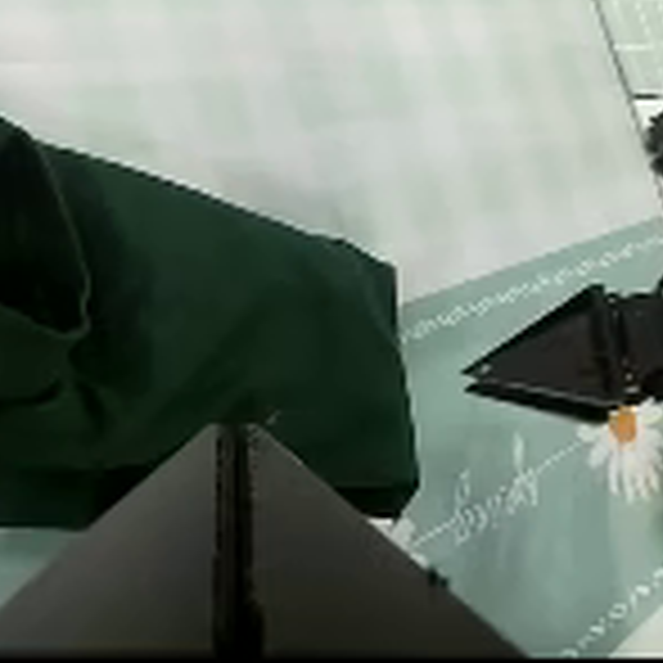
More than 0.98 m between the camera and point (254, 336)? Reply YES or NO.
Answer:
NO
Check: point (326, 142) nearer than 0.3 m to camera? Reply YES or NO.
Answer:
NO
Could you estimate how far point (615, 597) is from the camera? (in m) No need to be exact.
Answer:
0.75 m
Less than 0.5 m between the lens and point (412, 277)? Reply YES or NO.
Answer:
NO
Between point (308, 214) and point (642, 259), which is nearer the lens?
Answer:
point (308, 214)
